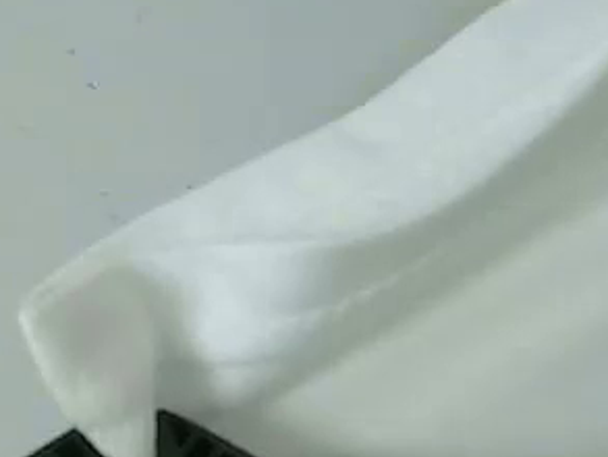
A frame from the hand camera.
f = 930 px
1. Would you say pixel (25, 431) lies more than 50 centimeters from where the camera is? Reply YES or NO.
NO
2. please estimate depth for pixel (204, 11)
Depth: 29.7 centimeters.
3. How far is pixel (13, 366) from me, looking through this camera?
Roughly 33.5 centimeters from the viewpoint.
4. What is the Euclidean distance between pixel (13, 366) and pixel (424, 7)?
It's about 19.2 centimeters.
